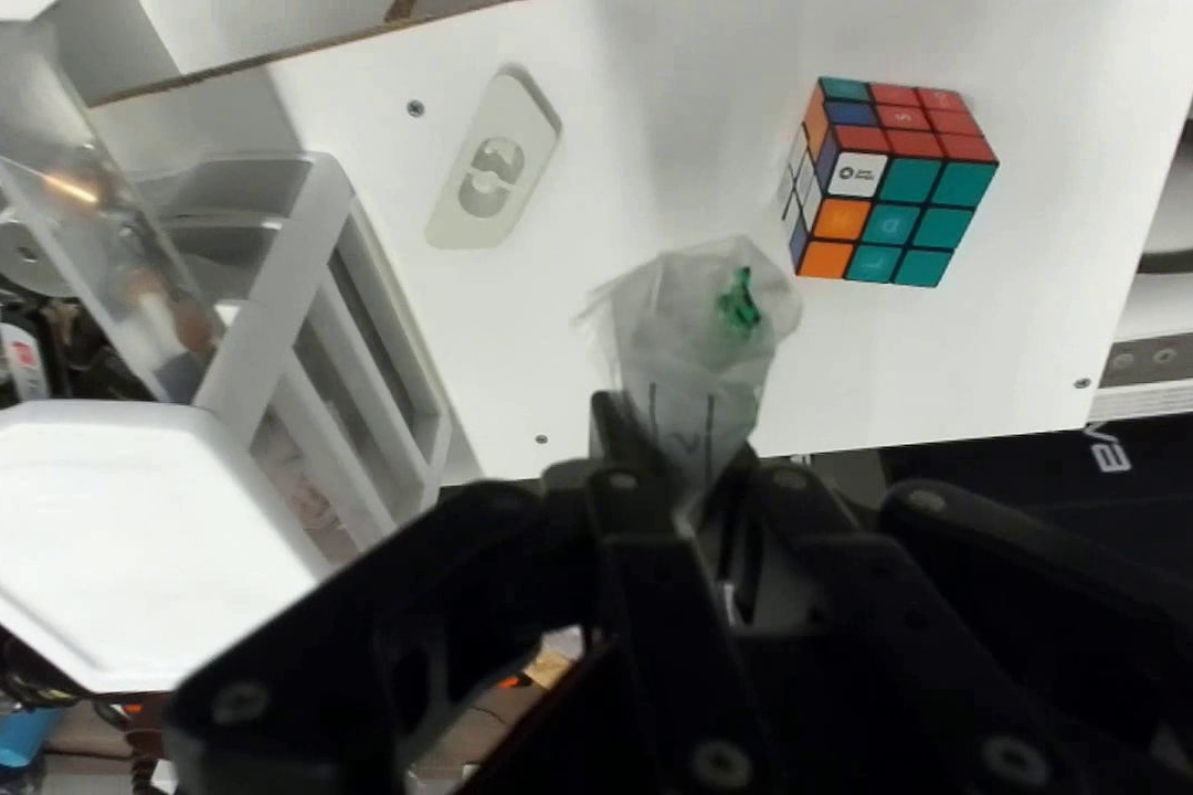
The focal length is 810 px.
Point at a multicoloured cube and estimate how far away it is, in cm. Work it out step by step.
Pixel: (890, 169)
Edges: (876, 281), (897, 86)
Size in pixels = sqrt((897 - 876)**2 + (281 - 86)**2) = 196 px
Physical size ~ 7.7 cm
Distance from the camera = focal length * physical size / size in pixels = 810 * 7.7 / 196 = 31.8 cm
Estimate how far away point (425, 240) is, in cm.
40.8
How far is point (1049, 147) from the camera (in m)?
0.340
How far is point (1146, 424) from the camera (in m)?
1.043
